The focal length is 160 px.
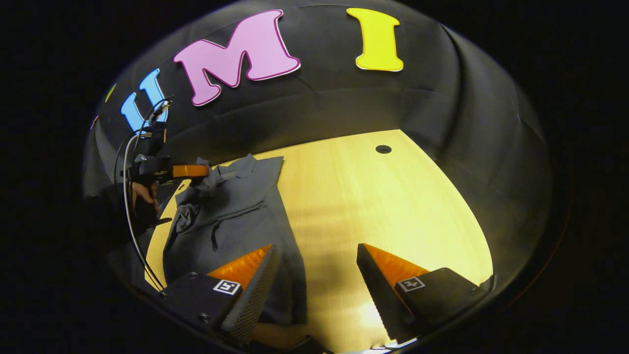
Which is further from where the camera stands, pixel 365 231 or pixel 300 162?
pixel 300 162

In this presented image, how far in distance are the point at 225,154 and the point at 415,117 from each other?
839mm

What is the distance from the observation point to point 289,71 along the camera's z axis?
1.080ft

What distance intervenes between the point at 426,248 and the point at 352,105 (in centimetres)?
50.8

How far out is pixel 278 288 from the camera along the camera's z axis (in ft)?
0.717

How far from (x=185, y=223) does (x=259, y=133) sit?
44.9 centimetres

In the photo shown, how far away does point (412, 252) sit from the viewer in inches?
9.30

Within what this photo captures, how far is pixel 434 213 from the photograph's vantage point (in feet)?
0.928

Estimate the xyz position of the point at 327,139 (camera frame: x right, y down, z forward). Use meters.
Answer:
(0.049, -0.191, 0.618)

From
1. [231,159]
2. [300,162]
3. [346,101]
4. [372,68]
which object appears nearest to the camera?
[372,68]

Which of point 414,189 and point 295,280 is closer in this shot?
point 295,280

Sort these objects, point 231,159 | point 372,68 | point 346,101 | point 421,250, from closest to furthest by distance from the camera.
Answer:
point 421,250, point 372,68, point 346,101, point 231,159

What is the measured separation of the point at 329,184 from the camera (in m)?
0.433

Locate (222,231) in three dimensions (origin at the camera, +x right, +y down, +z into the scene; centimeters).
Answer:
(-24.9, 15.5, 35.3)

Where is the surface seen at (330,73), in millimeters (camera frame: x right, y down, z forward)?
(45, -346, 352)

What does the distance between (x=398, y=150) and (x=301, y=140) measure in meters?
0.368

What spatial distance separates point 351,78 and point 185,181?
95.7 centimetres

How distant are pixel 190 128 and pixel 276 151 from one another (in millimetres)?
384

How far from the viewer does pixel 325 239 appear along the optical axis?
30.8 centimetres

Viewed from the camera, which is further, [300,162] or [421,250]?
[300,162]

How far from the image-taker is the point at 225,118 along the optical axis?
443 mm

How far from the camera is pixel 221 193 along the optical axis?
0.480 meters

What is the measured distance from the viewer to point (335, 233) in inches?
12.35
